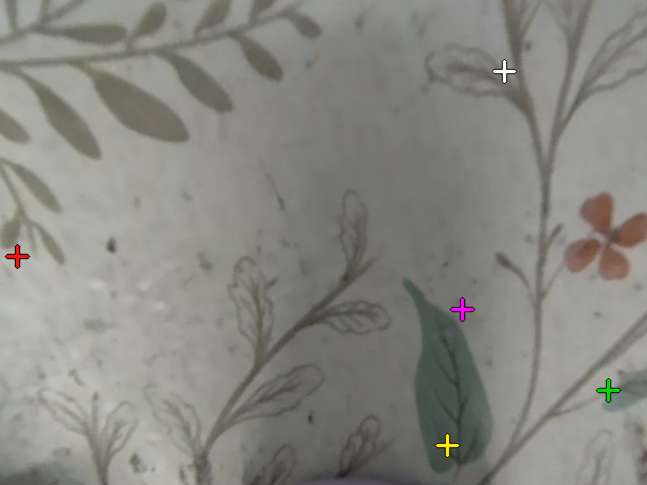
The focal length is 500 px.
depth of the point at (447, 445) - 8.6 centimeters
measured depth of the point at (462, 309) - 8.2 centimeters
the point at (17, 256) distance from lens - 8.1 centimeters
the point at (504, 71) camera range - 7.5 centimeters
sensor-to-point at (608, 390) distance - 8.4 centimeters
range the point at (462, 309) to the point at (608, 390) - 3.2 centimeters
